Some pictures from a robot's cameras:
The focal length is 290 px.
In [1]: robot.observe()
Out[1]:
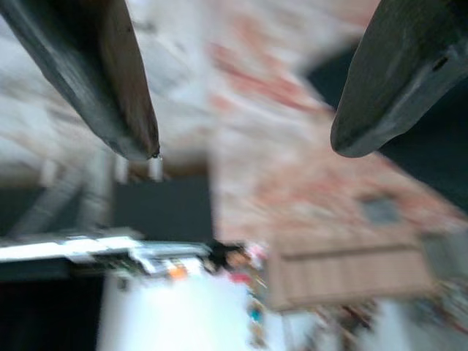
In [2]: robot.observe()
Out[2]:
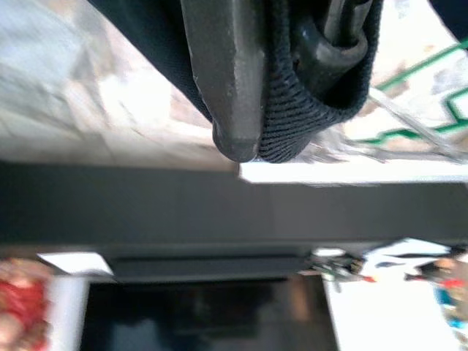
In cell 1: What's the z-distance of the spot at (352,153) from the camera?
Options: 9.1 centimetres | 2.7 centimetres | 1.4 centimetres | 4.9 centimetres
9.1 centimetres
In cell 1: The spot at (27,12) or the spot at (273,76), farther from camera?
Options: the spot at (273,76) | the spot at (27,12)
the spot at (273,76)
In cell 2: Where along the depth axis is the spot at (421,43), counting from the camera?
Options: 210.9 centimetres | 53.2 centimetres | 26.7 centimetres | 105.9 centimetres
105.9 centimetres
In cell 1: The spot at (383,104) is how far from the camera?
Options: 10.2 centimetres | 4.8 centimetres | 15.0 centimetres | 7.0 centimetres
7.0 centimetres
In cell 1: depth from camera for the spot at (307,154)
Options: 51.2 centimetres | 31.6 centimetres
31.6 centimetres
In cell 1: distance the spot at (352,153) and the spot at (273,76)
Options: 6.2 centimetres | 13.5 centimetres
13.5 centimetres
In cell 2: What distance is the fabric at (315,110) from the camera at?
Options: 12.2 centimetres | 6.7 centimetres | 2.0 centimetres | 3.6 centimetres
6.7 centimetres
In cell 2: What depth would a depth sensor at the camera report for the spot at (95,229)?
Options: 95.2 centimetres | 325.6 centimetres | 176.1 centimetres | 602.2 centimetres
95.2 centimetres
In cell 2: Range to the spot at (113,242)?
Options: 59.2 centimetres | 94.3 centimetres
94.3 centimetres
